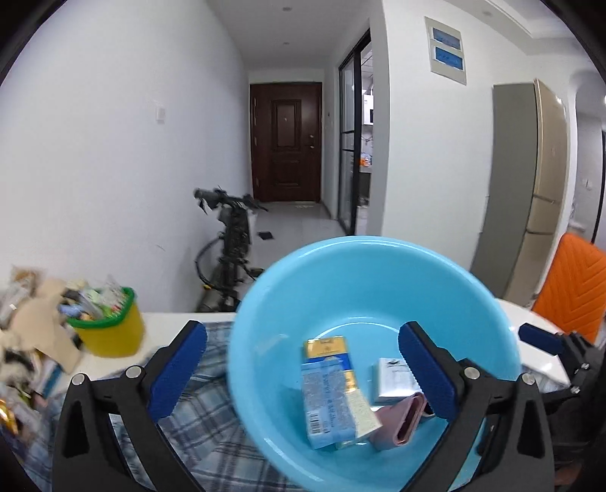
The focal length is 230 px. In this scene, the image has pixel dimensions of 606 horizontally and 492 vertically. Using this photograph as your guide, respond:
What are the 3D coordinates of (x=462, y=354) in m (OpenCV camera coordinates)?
(0.207, 0.128, 0.229)

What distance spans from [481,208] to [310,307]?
72.66 inches

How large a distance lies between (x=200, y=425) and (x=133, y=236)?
0.85 m

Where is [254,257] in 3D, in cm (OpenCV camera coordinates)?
(-47.0, 2.1, 222.2)

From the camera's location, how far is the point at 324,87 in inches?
121.25

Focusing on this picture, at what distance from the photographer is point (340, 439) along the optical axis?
0.15 metres

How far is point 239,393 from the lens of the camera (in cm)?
14.3

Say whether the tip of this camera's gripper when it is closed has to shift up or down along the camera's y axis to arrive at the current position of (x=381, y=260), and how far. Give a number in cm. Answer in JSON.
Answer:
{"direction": "up", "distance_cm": 2.8}

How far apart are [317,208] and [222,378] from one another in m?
3.65

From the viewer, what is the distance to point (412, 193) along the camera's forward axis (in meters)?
1.36

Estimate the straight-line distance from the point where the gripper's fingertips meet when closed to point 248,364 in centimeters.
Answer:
7.6

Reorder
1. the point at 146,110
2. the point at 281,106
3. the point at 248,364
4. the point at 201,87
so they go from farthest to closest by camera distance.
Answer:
1. the point at 281,106
2. the point at 201,87
3. the point at 146,110
4. the point at 248,364

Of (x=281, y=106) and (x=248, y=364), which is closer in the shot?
(x=248, y=364)

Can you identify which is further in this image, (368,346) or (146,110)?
(146,110)

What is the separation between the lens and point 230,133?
229.9 centimetres

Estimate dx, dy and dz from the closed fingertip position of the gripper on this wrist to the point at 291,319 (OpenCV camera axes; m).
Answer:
(-0.013, 0.040, 0.131)

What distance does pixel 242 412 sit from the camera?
0.435 ft

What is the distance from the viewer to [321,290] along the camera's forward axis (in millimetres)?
295

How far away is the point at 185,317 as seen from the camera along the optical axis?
1.281 ft

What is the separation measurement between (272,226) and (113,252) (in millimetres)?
2432

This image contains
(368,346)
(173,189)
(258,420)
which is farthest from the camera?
(173,189)

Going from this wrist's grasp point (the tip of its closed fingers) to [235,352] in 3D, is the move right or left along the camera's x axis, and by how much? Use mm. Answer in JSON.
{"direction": "left", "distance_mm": 55}

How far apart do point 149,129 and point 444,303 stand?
1.23 metres

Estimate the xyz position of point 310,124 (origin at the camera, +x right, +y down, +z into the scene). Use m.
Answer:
(0.125, -2.195, 3.457)

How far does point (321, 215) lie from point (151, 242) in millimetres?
2783

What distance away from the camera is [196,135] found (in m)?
1.37

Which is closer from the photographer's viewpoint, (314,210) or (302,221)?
(302,221)
